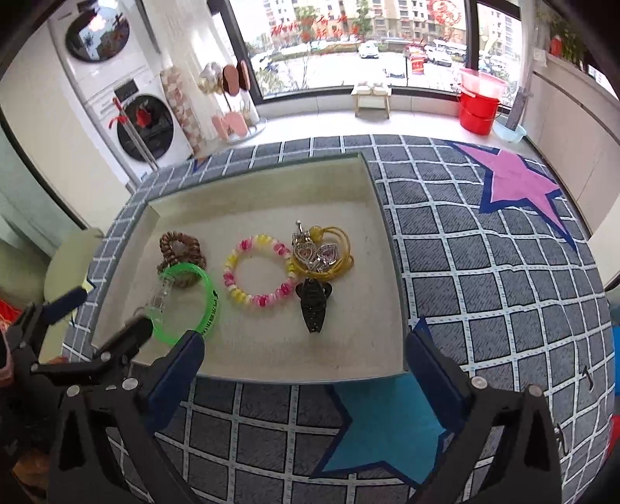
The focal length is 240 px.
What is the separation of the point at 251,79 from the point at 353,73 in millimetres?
787

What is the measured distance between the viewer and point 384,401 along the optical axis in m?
0.133

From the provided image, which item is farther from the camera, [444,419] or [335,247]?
[335,247]

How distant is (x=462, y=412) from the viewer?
0.052m

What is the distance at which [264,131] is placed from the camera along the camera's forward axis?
1.558 metres

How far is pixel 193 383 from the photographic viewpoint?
162mm

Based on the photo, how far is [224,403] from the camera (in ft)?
0.494

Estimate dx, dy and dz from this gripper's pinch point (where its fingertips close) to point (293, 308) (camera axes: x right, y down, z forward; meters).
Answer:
(-0.009, -0.004, 0.051)

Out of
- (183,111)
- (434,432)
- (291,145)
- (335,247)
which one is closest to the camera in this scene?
(434,432)

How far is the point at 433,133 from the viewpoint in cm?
120.6

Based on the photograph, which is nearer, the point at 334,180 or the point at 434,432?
the point at 434,432

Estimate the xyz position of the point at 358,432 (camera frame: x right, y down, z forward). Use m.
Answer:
(0.036, 0.110, 0.125)

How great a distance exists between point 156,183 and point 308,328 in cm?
38.7

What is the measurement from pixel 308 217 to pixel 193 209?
0.150 metres

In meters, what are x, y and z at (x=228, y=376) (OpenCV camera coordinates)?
(-0.056, 0.084, 0.160)

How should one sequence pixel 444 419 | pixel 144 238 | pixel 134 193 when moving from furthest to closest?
pixel 134 193 → pixel 144 238 → pixel 444 419

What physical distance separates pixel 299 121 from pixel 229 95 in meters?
0.564

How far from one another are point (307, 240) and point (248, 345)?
0.095 m

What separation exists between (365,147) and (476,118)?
1561 mm

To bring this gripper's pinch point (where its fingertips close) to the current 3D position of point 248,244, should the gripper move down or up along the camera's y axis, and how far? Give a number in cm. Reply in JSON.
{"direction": "up", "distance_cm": 5.5}

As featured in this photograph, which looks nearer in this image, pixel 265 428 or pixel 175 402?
pixel 175 402

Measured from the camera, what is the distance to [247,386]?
0.511ft

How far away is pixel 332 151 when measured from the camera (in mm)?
289

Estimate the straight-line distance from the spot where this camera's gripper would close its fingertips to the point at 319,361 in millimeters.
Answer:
41

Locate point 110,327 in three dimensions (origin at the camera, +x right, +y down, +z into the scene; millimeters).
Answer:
(-215, 70, 194)

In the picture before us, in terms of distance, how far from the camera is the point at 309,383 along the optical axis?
0.120m

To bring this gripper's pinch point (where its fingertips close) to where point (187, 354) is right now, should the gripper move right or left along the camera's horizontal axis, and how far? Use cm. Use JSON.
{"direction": "left", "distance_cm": 4.9}
